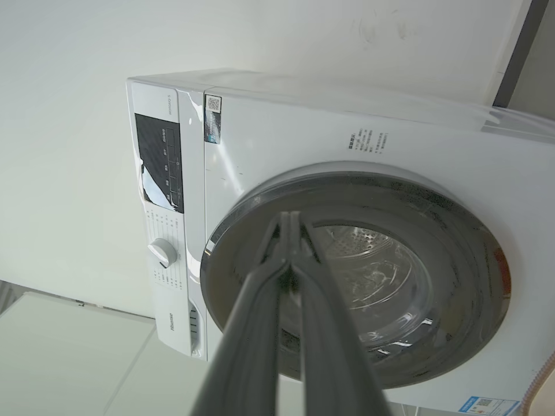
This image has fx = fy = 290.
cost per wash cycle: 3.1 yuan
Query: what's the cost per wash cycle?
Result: It's 3.1 yuan per wash cycle.
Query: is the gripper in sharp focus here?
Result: No, it's blurry up close
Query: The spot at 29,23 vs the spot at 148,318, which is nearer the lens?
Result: The spot at 29,23.
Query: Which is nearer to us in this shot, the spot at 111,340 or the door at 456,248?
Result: The door at 456,248.
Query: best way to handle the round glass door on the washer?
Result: Pull gently at the rim, don't force it
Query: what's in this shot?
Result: A sideways view of a white front-loading washing machine against a pale wall, with a gripper in the foreground.
